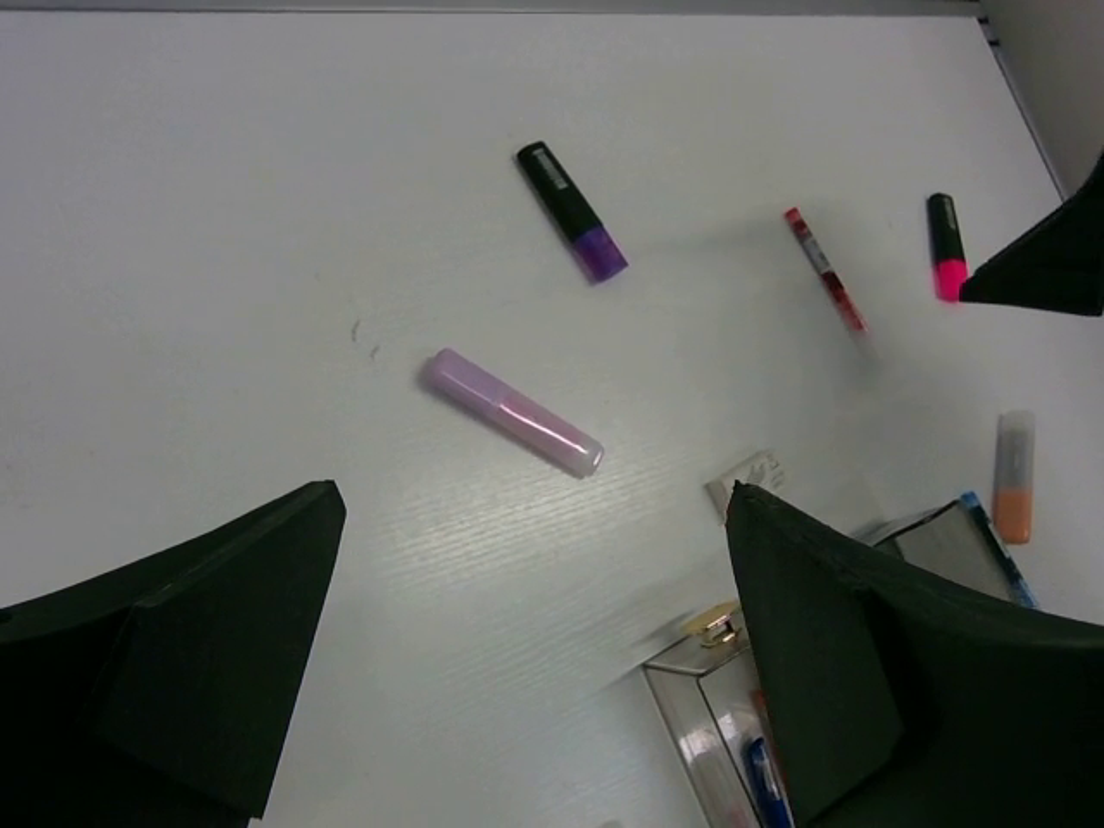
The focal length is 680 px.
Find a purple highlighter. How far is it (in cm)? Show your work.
Position in the image: (573, 209)
Endpoints: (528, 146), (612, 276)
Size in pixels = √((612 - 528)² + (276 - 146)²) = 155 px
Physical size ≈ 10.6 cm
Depth = focal length · physical size / size in pixels = 680 · 10.6 / 155 = 46.5 cm
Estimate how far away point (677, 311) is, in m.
0.483
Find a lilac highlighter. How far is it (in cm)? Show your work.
Position in the image: (516, 414)
Endpoints: (429, 360), (598, 464)
Size in pixels = √((598 - 429)² + (464 - 360)²) = 198 px
Physical size ≈ 12.1 cm
Depth = focal length · physical size / size in pixels = 680 · 12.1 / 198 = 41.6 cm
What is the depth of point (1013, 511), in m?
0.543
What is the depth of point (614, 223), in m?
0.483
